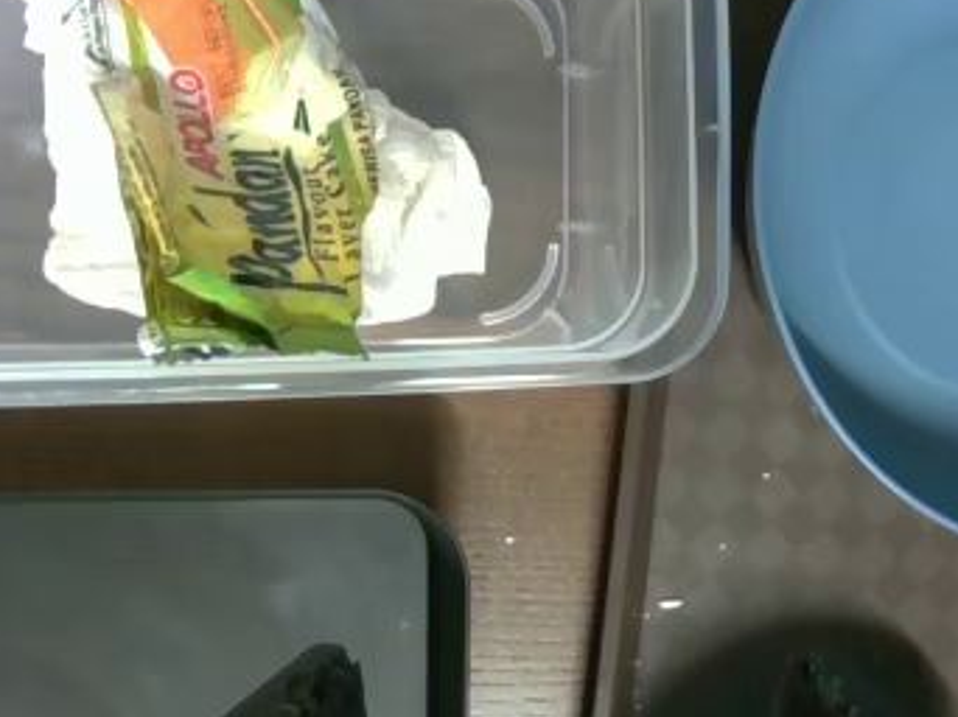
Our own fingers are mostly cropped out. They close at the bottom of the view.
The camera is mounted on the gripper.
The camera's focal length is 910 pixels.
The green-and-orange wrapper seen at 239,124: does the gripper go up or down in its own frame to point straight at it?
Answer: up
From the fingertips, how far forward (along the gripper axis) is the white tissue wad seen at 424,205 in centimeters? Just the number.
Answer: 15.8
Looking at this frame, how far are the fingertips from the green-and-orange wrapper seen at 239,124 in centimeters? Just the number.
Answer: 16.2
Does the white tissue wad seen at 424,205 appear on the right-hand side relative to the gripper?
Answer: No.
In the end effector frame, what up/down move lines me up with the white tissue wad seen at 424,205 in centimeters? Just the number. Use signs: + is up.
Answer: 0.8
